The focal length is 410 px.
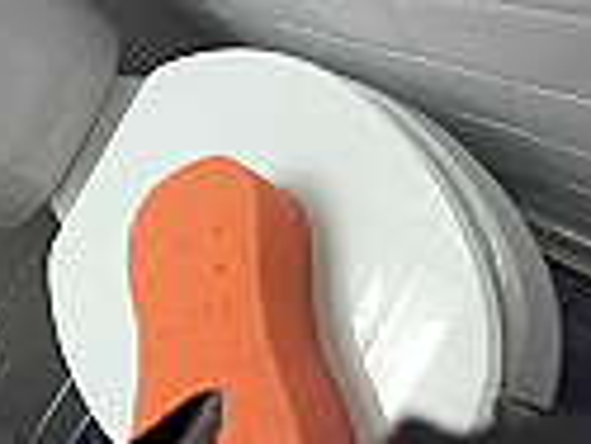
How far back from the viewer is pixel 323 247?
28.2 centimetres

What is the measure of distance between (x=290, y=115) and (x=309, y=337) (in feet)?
0.575

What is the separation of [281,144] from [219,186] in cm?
8.8

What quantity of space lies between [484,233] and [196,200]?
18.1 centimetres

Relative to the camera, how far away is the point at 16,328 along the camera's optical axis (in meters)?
0.811

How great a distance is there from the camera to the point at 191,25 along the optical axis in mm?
671

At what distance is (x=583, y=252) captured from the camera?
54.7cm

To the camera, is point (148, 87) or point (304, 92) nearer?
point (304, 92)

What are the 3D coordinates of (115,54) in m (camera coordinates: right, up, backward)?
(-0.253, 0.237, -0.574)

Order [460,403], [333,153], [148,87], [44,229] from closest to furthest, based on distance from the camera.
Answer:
[460,403] < [333,153] < [148,87] < [44,229]

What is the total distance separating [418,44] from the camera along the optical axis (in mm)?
330

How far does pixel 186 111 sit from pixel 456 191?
27.1cm

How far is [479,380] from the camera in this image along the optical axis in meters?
0.210

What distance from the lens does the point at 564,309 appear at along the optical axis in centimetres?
58.3

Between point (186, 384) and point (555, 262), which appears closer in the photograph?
point (186, 384)

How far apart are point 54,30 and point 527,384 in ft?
1.968

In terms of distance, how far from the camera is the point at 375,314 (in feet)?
0.817

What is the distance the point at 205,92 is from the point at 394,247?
0.253m

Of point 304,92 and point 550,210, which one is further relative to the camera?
point 550,210

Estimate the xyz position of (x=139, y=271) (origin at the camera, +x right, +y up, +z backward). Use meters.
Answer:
(-0.106, -0.034, -0.276)

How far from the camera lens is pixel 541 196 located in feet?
1.545

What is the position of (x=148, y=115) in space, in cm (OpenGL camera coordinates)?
(-15.9, 11.6, -44.4)

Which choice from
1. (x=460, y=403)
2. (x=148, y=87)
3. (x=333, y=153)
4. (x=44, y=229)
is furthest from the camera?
(x=44, y=229)
